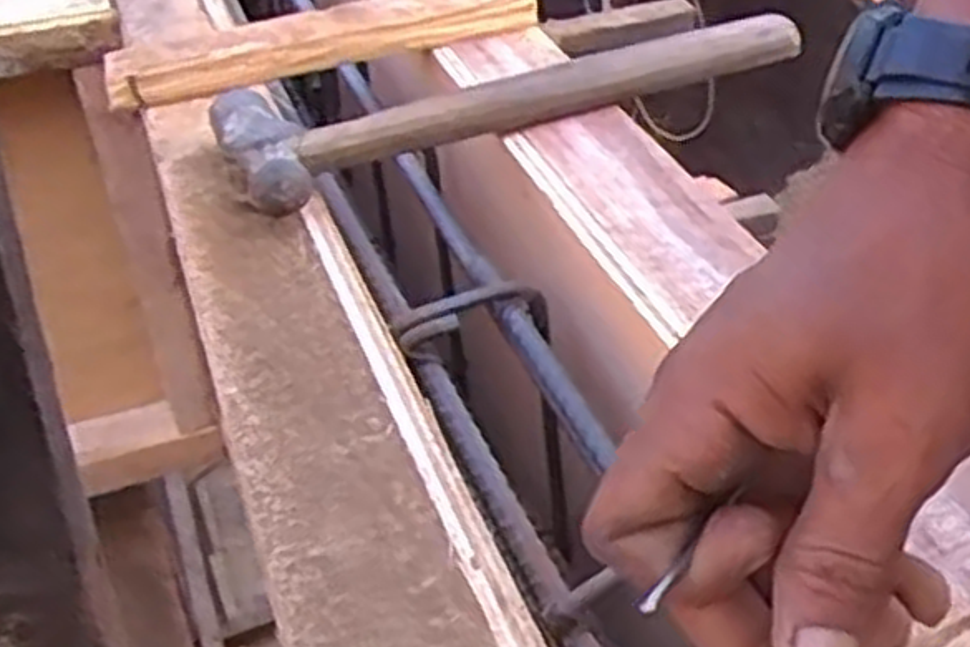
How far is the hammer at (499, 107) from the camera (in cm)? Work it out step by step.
Edge pixels: (214, 140), (794, 58)
Actual span parallel to the image plane ≈ 30.6 cm
Span in the image = √((794 - 214)² + (140 - 58)²) = 586 px
Focal length ≈ 1130 px
Distance = focal length × actual span / span in the image = 1130 × 30.6 / 586 = 59.0 cm
